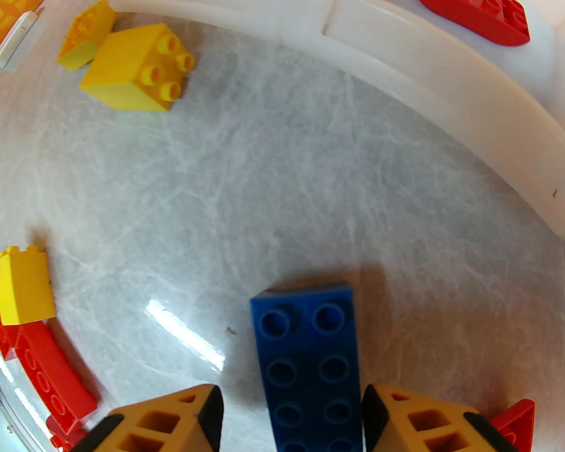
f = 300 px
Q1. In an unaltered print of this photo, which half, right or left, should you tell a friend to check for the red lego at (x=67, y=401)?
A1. left

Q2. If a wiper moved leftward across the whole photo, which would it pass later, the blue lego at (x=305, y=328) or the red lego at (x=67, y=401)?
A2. the red lego

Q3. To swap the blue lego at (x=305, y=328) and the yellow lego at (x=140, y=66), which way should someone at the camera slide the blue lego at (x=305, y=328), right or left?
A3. left

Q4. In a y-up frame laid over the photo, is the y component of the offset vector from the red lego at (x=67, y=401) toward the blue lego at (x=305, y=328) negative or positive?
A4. positive

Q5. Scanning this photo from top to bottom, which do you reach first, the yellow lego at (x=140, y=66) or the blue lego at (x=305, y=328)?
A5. the yellow lego

